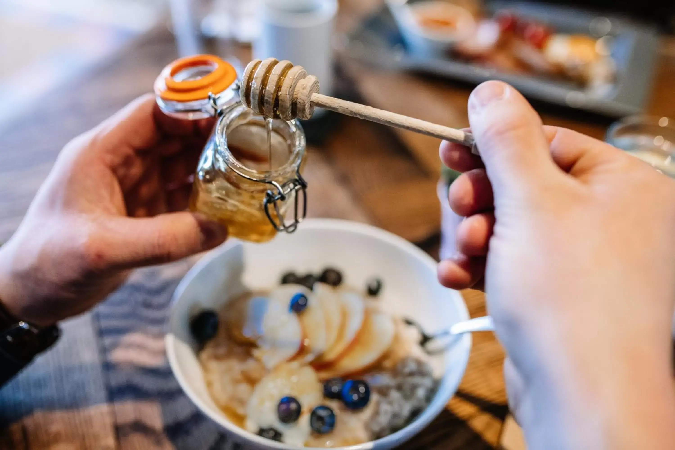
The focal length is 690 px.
gripper opening for the metal wire bail clasp = 2.4cm
object length the glass honey jar near 237,152 = 11.2cm
gripper opening for the glass honey jar near 237,152 = 6.5cm
